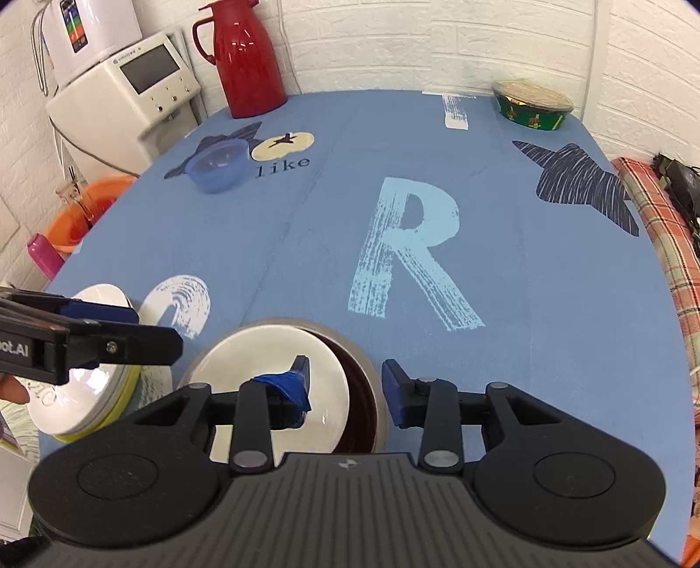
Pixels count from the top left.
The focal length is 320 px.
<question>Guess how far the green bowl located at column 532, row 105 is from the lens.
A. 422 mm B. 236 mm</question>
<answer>A. 422 mm</answer>
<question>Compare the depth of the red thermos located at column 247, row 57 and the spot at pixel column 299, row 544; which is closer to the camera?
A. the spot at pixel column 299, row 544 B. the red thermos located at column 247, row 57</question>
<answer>A. the spot at pixel column 299, row 544</answer>
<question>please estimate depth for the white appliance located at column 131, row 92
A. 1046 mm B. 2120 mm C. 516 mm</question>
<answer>C. 516 mm</answer>
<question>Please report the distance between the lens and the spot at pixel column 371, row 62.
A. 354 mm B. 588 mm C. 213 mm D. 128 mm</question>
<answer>B. 588 mm</answer>
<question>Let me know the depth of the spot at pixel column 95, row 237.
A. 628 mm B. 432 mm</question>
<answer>B. 432 mm</answer>
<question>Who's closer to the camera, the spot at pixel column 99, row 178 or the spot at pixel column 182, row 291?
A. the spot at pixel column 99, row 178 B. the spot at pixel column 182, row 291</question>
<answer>B. the spot at pixel column 182, row 291</answer>
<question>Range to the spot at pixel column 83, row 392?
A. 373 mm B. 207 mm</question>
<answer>B. 207 mm</answer>
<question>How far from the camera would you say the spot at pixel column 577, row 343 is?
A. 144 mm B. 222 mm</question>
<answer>B. 222 mm</answer>
